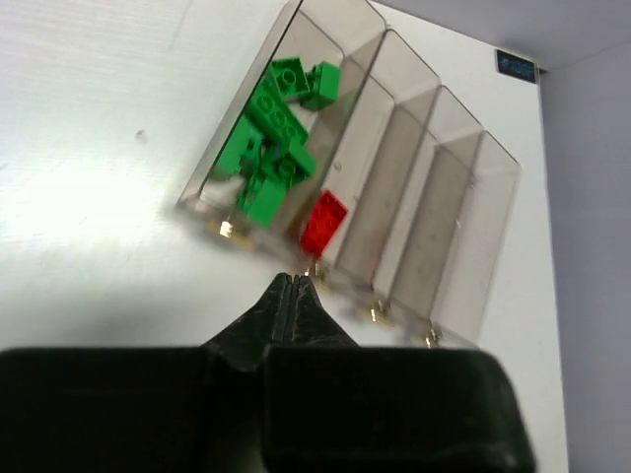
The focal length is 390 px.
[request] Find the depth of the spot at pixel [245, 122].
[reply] It's about 29.6 centimeters away.
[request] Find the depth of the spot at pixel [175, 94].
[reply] It's about 30.3 centimeters away.
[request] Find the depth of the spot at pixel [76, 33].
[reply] It's about 26.8 centimeters away.
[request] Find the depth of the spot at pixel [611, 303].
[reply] It's about 58.3 centimeters away.
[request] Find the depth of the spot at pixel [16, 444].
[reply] It's about 2.9 centimeters away.
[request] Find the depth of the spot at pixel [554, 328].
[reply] It's about 59.7 centimeters away.
